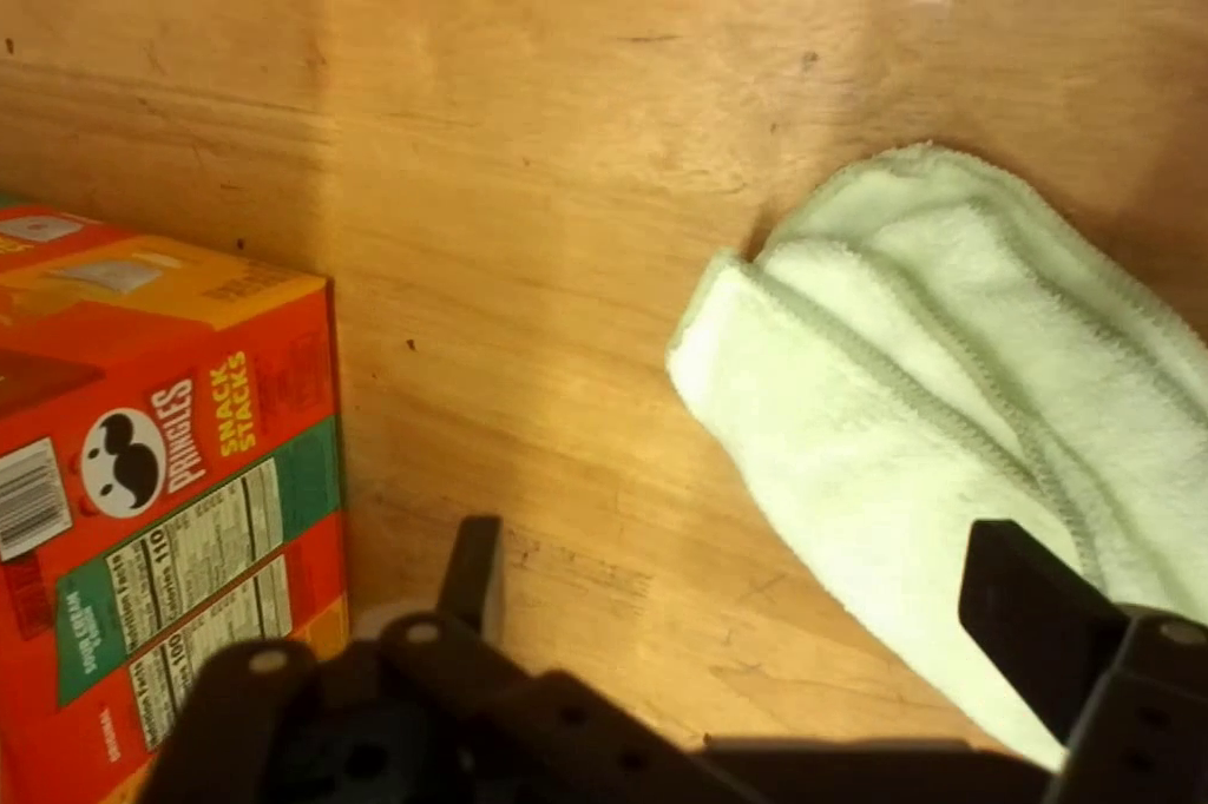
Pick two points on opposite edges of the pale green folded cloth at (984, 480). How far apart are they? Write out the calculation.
Physical size: about 12.4 cm
Edge pixels: (843, 607), (1173, 313)
Size in the image = sqrt((1173 - 843)^2 + (607 - 313)^2) = 442 px
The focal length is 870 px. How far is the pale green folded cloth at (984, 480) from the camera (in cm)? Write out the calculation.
Distance = focal length * physical size / size in the image = 870 * 12.4 / 442 = 24.4 cm
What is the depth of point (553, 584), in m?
0.383
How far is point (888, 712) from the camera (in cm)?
33.4
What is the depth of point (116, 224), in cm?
40.5
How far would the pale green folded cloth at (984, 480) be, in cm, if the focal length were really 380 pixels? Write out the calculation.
Distance = focal length * physical size / size in the image = 380 * 12.4 / 442 = 10.7 cm
